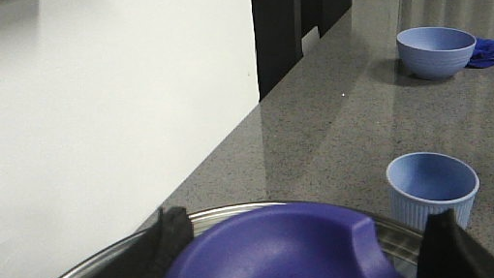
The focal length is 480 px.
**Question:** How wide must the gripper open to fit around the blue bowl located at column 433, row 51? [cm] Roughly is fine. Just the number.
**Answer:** 13

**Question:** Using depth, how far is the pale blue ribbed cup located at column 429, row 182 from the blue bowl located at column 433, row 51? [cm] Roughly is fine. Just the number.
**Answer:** 41

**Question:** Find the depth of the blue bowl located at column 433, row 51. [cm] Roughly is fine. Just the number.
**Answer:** 83

